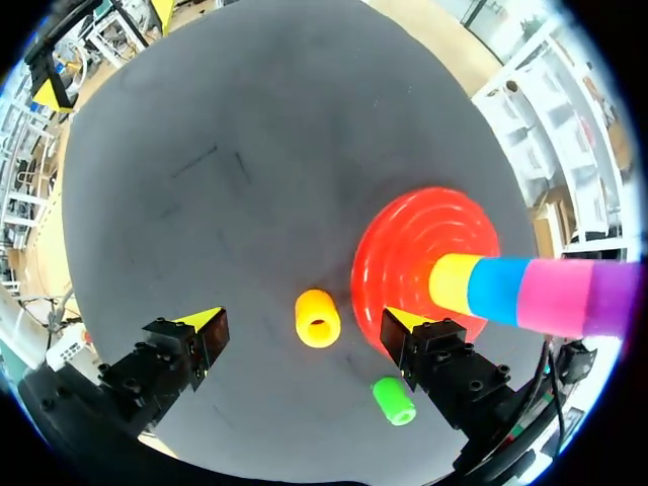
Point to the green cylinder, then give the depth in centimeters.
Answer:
[393,401], 13.7 centimeters

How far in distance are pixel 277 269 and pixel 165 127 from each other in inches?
8.31

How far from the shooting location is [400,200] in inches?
6.50

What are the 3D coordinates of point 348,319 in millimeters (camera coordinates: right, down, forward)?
(32, 72, 175)

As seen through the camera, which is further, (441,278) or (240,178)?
(240,178)

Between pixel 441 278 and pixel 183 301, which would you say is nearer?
pixel 441 278

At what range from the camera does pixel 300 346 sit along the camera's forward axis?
0.567 feet

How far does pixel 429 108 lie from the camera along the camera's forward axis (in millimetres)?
190

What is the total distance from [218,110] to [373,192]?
181mm

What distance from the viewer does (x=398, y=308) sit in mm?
156

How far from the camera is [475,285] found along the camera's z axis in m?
0.106

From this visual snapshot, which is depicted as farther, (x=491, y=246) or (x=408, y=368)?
(x=491, y=246)

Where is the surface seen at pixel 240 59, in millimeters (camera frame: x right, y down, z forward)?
(-90, -223, 189)

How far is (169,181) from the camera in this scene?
17.9 centimetres

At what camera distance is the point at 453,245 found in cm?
15.7

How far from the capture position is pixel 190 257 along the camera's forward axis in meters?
0.176

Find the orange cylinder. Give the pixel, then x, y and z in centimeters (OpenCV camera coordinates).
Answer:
[317,317], at (0.3, 4.9, 12.2)

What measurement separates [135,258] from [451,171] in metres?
0.353

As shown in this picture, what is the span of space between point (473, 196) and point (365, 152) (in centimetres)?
13.3
